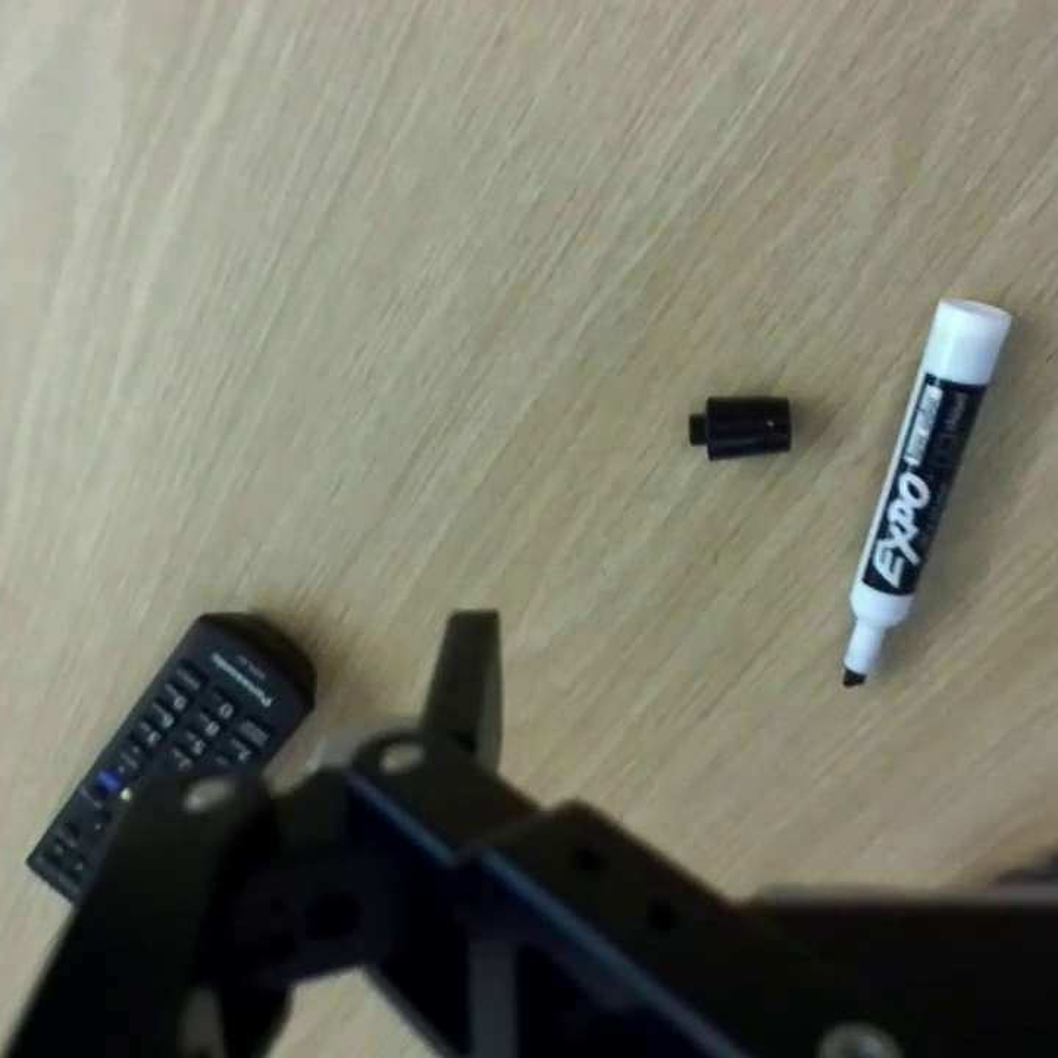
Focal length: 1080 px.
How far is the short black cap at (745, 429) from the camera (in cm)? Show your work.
Physical size ≈ 2.9 cm
Edges: (688, 429), (791, 429)
Size in the image = 791 − 688 = 103 px
Distance = focal length × physical size / size in the image = 1080 × 2.9 / 103 = 30.4 cm
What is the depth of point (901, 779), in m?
0.350
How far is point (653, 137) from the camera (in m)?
0.293
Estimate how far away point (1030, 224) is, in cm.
27.7
